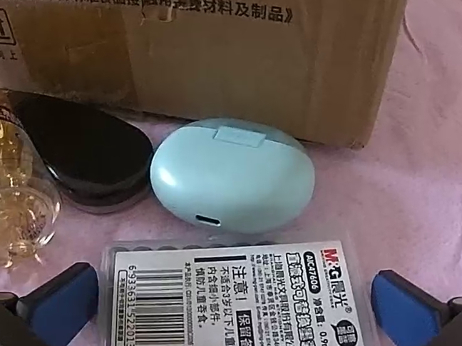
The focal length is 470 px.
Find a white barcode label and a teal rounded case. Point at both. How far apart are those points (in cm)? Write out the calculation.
White barcode label: at (233, 311), depth ≈ 13.8 cm
Teal rounded case: at (233, 174), depth ≈ 14.6 cm
Gap in the image plane ≈ 4.2 cm
Depth gap = 14.6 - 13.8 = 0.8 cm
Straight-line distance = √(gap in the image plane² + depth gap²) = √(4.2² + 0.8²) = 4.3 cm
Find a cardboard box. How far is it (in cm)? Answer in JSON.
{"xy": [158, 49], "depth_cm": 16.7}
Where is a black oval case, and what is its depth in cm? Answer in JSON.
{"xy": [89, 142], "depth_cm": 17.8}
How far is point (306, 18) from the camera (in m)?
0.14
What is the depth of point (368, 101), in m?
0.16
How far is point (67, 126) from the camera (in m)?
0.18
